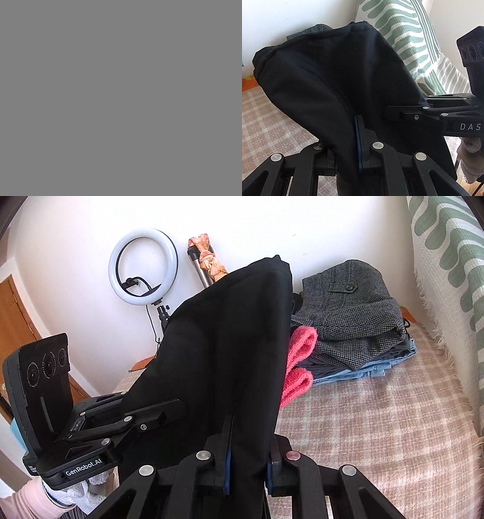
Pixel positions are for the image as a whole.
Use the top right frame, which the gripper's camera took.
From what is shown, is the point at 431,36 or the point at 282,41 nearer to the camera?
the point at 282,41

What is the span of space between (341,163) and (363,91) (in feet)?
0.261

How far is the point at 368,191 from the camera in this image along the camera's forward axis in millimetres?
84

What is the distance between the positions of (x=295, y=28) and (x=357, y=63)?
15.82 inches

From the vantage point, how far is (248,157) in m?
0.193

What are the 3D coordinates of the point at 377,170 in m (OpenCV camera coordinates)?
(0.009, 0.041, 0.071)

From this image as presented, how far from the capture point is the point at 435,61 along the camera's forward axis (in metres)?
0.778

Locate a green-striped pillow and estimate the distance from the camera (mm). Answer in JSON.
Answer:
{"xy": [398, 23], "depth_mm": 467}

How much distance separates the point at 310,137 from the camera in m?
0.282

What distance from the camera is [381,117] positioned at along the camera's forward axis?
0.149 meters

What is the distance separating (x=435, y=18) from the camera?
3.226 ft

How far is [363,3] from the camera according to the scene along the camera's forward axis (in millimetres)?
470

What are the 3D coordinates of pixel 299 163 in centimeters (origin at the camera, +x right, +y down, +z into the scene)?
(-3.2, 3.5, 6.2)

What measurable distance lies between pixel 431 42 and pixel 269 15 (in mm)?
861

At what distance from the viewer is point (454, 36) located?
0.945 m

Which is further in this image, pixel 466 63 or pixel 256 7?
pixel 256 7

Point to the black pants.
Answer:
(332, 77)

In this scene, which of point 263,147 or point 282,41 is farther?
point 282,41

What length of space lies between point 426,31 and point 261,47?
86.0 cm
